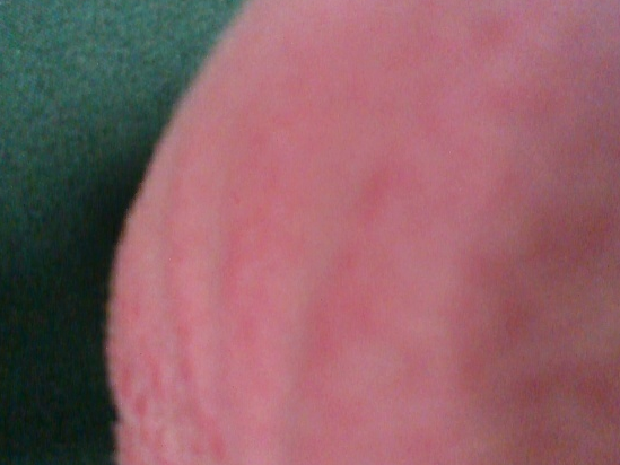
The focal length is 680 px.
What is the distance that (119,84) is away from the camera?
0.413 feet

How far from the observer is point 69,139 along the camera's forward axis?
0.414ft

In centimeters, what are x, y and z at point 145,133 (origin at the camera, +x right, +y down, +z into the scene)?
(-3.0, -1.8, 12.6)

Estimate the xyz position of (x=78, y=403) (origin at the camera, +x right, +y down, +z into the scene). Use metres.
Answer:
(-0.042, 0.031, 0.126)

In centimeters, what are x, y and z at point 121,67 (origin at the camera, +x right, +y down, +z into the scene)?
(-3.4, -3.0, 12.6)

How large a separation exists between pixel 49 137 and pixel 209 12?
0.120ft

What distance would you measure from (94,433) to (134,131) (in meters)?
0.055

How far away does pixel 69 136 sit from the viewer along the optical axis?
0.126 metres

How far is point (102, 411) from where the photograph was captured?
12.6cm

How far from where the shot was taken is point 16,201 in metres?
0.126

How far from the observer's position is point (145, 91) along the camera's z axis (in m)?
0.126

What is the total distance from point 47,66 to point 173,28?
2.4 cm

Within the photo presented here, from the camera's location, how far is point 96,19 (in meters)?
0.126

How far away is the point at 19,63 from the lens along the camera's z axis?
126mm

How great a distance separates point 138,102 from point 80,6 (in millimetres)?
20

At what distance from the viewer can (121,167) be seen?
0.412 ft

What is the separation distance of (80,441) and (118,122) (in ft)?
0.191

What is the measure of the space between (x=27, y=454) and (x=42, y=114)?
6.2 cm
